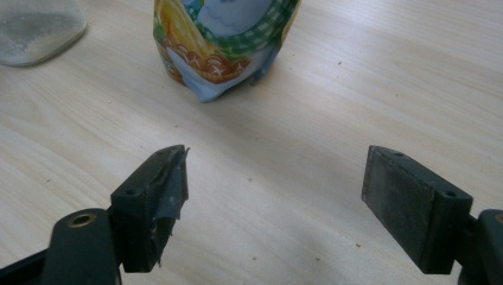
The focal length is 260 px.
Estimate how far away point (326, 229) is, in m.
0.128
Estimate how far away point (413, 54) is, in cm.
21.3
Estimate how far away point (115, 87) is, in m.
0.178
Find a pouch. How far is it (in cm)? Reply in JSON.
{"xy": [222, 40], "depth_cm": 13.5}
